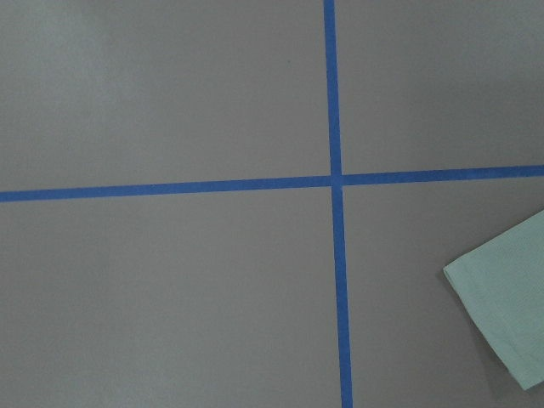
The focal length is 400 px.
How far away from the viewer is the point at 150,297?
0.365 meters

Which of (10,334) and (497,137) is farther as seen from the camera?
(10,334)

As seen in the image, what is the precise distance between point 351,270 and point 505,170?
160mm

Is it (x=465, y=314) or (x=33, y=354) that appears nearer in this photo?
(x=465, y=314)

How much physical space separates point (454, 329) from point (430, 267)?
5.7cm

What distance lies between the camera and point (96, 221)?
37.3 centimetres

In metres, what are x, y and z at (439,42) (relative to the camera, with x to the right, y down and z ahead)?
(0.150, -0.147, 0.356)

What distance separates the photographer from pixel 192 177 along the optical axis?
14.48 inches

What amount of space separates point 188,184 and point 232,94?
3.69 inches

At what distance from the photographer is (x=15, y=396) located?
37.1 cm

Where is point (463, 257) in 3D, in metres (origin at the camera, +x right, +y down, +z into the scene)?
(0.165, 0.044, 0.341)

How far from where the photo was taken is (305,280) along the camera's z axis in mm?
354

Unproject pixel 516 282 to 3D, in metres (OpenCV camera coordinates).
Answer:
(0.209, 0.066, 0.338)

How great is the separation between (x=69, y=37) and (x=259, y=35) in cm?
18.7

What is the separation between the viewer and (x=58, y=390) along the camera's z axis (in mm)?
368

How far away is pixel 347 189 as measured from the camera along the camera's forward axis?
35.6 centimetres

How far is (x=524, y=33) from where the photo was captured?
350 millimetres

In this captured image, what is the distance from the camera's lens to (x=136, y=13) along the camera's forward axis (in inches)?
14.99

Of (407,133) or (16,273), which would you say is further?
(16,273)

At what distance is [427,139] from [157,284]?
27.7cm

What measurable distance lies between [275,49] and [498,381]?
1.158 feet
